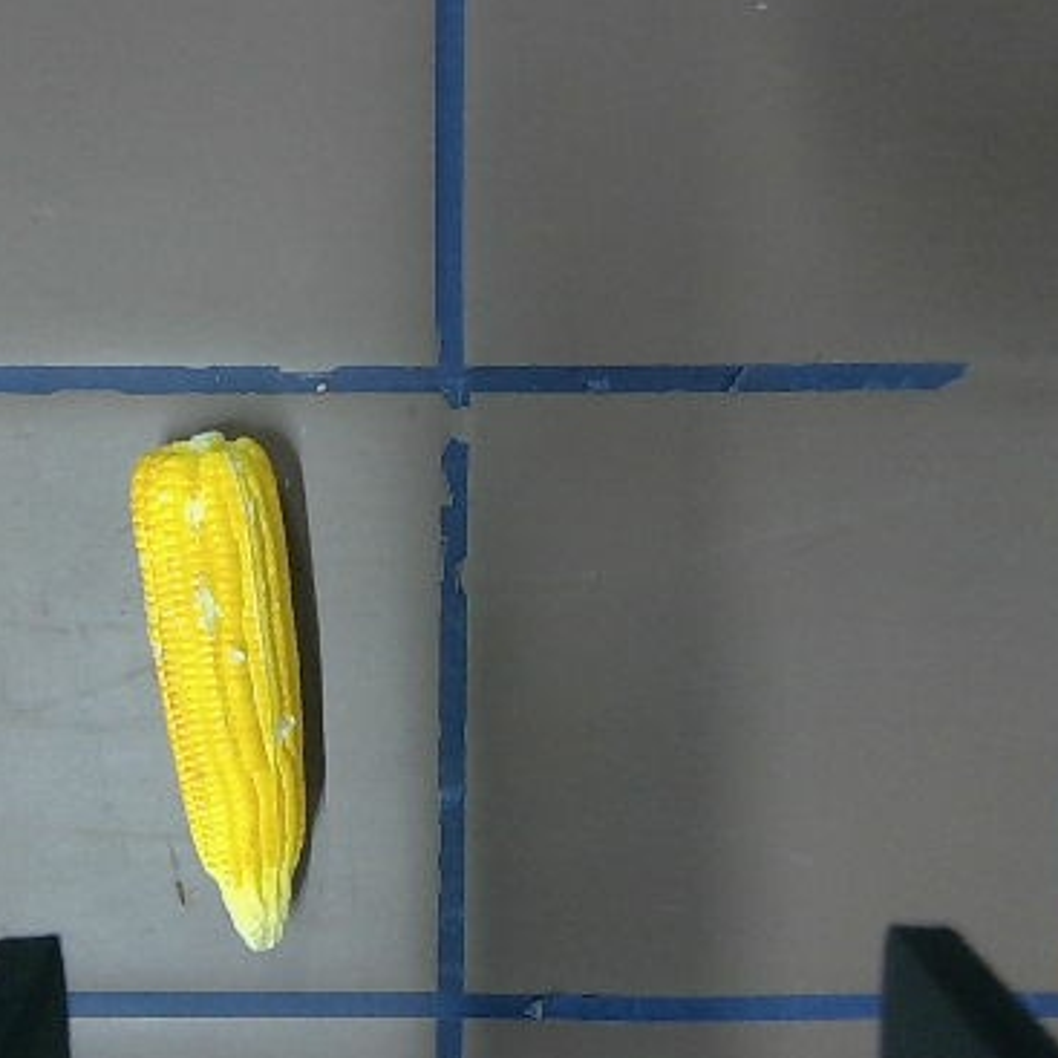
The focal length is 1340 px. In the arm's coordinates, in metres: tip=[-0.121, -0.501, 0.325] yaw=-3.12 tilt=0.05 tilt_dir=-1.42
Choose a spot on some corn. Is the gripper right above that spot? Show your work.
Corn: pixel (209, 505)
Where the gripper would land: (407, 583)
Error right in the image ~ -0.066 m
Error up in the image ~ 0.034 m
Image right, in the arm's axes = (cos(yaw), sin(yaw)) = (cos(-3.12), sin(-3.12)) = (-1.000, -0.022)
Image up, in the arm's axes = (-sin(yaw), cos(yaw)) = (0.022, -1.000)
Move = error right * image right + error up * image up = -0.066 * (-1.000, -0.022) + 0.034 * (0.022, -1.000) = (0.067, -0.033) m
New position = tip + move = (-0.121, -0.501) + (0.067, -0.033) = (-0.054, -0.534) m
Length of the move = sqrt(0.067**2 + (-0.033)**2) = 0.075 m
Lined up (within 0.02 m)? 0.075 >= 0.02, so no
